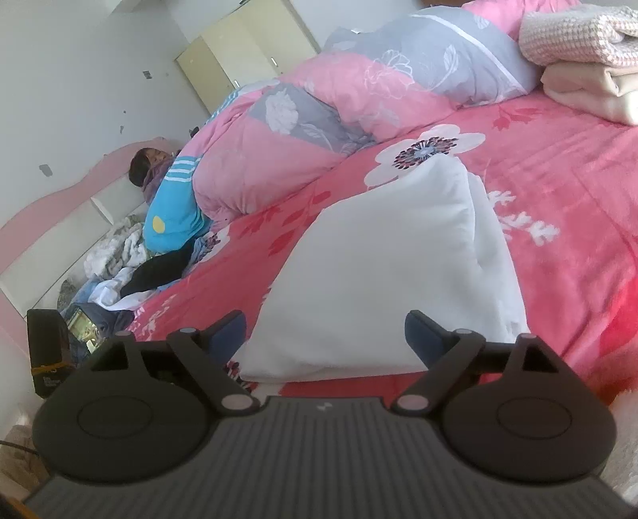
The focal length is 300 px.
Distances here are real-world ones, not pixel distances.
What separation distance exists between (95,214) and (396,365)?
1.491 m

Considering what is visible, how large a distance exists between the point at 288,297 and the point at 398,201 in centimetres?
16.4

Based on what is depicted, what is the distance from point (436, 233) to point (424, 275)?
50 mm

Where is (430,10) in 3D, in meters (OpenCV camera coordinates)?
(0.240, -0.540, 0.487)

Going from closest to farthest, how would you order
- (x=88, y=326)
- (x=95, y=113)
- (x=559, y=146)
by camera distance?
(x=559, y=146), (x=88, y=326), (x=95, y=113)

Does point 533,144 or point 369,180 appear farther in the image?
point 369,180

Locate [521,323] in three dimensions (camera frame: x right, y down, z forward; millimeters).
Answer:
(121, 45, 151)

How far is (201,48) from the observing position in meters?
1.948

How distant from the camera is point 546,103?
1.429 ft

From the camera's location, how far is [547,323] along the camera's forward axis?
0.158 meters

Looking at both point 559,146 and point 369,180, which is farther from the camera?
point 369,180

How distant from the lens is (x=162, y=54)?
1946 mm

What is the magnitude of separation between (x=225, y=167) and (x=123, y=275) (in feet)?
1.465

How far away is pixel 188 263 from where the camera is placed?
0.740m

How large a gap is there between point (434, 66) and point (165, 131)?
6.426 ft

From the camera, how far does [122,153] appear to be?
1.397 m

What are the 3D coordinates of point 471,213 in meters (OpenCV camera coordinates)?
(0.135, -0.033, 0.250)

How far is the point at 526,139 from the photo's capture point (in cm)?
36.7

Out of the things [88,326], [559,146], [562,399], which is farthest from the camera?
[88,326]

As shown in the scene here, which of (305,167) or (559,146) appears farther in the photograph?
(305,167)

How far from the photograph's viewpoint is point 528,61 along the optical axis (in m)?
0.433

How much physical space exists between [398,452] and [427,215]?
25.9 centimetres

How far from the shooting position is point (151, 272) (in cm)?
71.7
